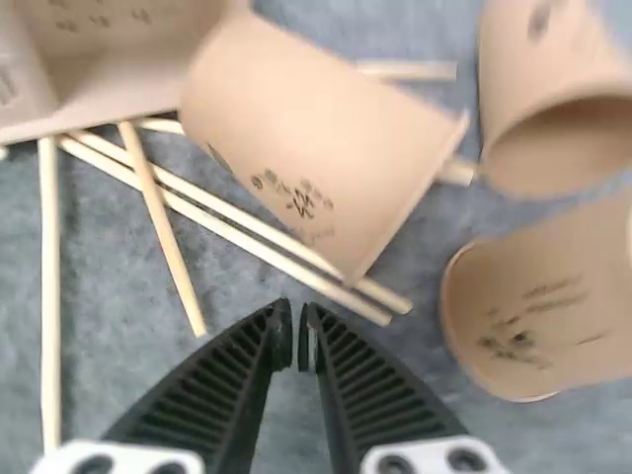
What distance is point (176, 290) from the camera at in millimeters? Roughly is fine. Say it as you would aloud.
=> one hundred seventy-five millimetres
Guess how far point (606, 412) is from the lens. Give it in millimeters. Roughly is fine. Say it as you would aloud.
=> two hundred five millimetres
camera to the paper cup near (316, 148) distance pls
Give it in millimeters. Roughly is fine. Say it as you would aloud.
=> one hundred forty-eight millimetres
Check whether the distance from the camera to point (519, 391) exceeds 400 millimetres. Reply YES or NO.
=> NO
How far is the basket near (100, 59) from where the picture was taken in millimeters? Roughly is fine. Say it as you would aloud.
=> one hundred eighty-three millimetres
